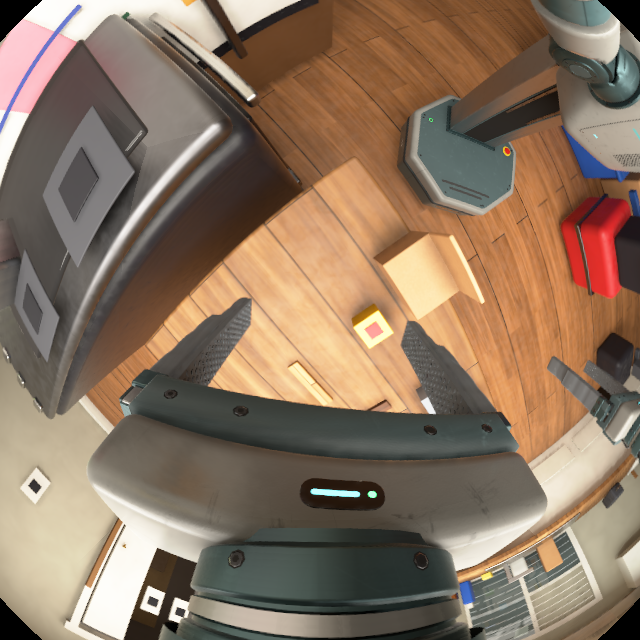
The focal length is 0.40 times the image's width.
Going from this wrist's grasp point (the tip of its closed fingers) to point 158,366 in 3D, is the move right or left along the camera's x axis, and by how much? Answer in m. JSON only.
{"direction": "left", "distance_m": 0.079}

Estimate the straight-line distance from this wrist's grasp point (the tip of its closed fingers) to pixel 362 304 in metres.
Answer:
0.333

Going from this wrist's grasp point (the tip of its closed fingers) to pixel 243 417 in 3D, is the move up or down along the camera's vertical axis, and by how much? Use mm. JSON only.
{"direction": "down", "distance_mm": 26}

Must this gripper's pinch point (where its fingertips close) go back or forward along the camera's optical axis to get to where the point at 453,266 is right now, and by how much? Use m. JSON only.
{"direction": "forward", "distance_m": 0.154}

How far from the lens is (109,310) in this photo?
0.451 metres

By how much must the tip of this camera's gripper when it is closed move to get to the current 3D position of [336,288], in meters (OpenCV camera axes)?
(0.027, -0.067, 0.311)

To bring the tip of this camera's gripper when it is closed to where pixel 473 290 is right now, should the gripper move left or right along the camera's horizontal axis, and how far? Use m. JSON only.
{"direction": "right", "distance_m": 0.226}

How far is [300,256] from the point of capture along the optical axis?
497 mm

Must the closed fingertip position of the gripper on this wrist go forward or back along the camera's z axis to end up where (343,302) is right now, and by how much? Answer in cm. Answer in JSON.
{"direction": "forward", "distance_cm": 32.1}

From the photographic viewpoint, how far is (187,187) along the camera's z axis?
34.6 cm

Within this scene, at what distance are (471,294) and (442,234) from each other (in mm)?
109

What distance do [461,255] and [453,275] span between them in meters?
0.084

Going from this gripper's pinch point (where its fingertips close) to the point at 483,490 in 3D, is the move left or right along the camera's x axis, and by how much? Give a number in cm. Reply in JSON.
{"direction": "right", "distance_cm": 3.5}

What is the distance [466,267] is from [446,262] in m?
0.069

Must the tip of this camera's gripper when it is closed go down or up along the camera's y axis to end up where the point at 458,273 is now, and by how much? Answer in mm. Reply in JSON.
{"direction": "up", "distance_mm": 76}

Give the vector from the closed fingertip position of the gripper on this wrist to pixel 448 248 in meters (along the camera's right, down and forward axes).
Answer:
(0.182, -0.107, 0.125)

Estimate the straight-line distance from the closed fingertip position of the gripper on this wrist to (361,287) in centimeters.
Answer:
32.5

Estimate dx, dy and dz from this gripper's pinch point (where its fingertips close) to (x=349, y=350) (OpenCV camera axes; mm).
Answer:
(59, 66, 361)

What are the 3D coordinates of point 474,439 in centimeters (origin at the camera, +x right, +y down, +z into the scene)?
(5.0, 3.9, 6.6)

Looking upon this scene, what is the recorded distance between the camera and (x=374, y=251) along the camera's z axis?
489 mm
